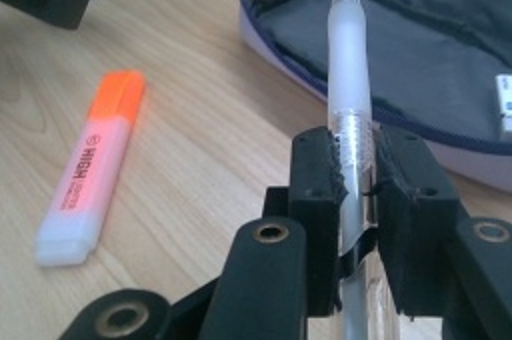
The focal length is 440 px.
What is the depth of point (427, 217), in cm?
7.3
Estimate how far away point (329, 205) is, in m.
0.07
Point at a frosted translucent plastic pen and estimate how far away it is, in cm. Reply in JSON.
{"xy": [349, 89], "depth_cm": 10.0}
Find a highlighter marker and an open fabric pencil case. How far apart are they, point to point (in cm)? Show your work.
Highlighter marker: pixel (87, 169), depth ≈ 21.1 cm
Open fabric pencil case: pixel (455, 67), depth ≈ 26.0 cm
Difference in the image plane ≈ 20.3 cm
Depth difference = 26.0 - 21.1 = 4.9 cm
Distance = sqrt(difference in the image plane^2 + depth difference^2) = sqrt(20.3^2 + 4.9^2) = 20.9 cm
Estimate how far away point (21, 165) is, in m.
0.23
